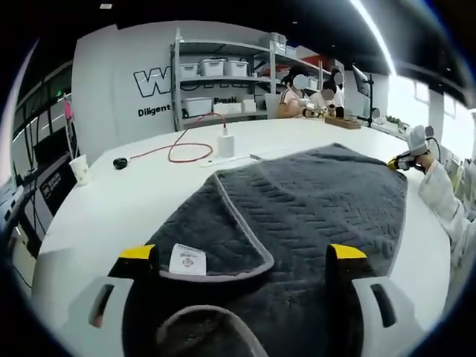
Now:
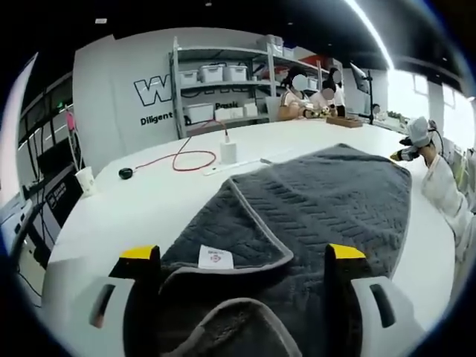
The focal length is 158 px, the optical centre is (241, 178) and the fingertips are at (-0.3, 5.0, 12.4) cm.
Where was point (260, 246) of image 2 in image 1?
[239, 248]
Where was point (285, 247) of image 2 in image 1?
[266, 250]
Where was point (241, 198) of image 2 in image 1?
[223, 195]
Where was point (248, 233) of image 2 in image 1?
[228, 233]
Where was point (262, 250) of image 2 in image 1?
[240, 252]
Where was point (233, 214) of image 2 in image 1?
[213, 211]
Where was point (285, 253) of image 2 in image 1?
[266, 259]
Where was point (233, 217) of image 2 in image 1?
[214, 214]
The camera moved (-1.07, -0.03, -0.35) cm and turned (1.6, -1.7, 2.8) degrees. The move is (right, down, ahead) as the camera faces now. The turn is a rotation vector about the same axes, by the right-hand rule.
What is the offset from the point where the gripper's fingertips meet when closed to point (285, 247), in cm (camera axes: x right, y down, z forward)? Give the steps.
Same point in image 1: (266, 250)
Lens distortion: small
With the camera's turn undone = (266, 250) rotated by (-1.6, 1.7, -2.8) degrees = (275, 254)
Disparity in x = 275 - 285 = -10 px
Pixels from centre = 275 - 241 = 34 px
Depth = (focal length · move right - pixels from centre · move ahead) / disparity = (158 · (-1.07) - 34 · (-0.35)) / (-10) = (-169.06 - (-11.9)) / (-10) = -157.16 / (-10) = 15.7 cm
Right of the camera ≈ 4.8 cm
Down from the camera ≈ 7.5 cm
Offset = (right, down, depth) - fingertips = (4.8, 7.5, 15.7) - (-0.3, 5.0, 12.4) = (5.1, 2.5, 3.3) cm
If I closed now, would that point be between the fingertips? no
